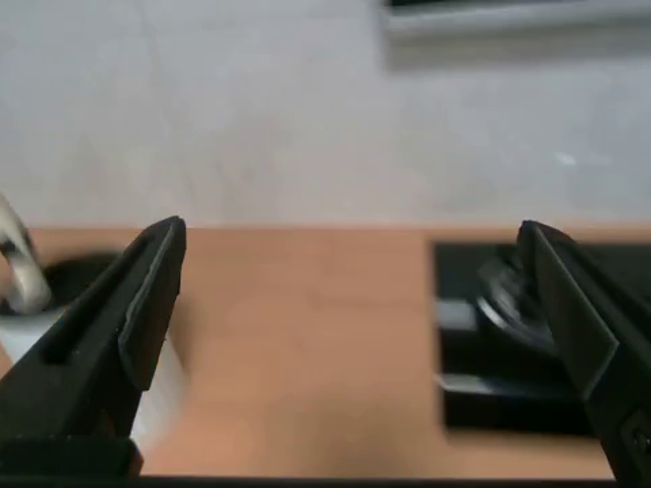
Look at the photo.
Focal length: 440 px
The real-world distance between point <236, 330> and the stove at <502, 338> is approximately 37.8cm.
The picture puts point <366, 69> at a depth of 78.6cm.
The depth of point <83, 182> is 100.8cm.
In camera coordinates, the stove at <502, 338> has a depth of 60.3cm.
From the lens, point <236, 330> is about 66.2cm away.
